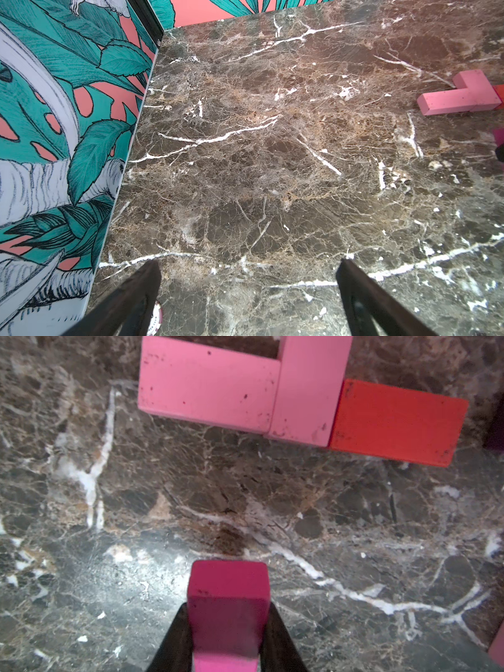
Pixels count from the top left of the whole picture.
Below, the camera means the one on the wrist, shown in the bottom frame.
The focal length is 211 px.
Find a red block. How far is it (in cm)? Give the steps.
Position in the image: (394, 422)
Opposite edges: (336, 413), (459, 435)
Span in the image = √((459 − 336)² + (435 − 413)²) = 125 px
Actual span ≈ 6.1 cm
Depth = focal length × actual span / span in the image = 211 × 6.1 / 125 = 10.3 cm
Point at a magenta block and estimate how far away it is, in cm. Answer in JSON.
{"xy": [228, 603], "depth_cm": 7.6}
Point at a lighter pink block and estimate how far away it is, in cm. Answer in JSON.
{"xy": [313, 369], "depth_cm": 9.6}
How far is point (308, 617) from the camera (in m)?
0.134
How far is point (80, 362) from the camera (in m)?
0.103
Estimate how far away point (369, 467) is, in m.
0.118
